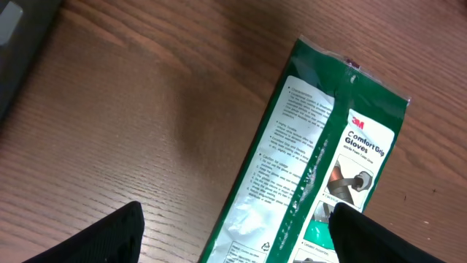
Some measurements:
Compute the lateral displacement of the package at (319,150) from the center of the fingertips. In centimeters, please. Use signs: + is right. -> 8.1
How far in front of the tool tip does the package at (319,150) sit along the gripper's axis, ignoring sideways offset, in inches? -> 4.8
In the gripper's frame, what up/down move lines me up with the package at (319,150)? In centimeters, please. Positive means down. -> 4.2
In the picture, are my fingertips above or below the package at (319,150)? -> below
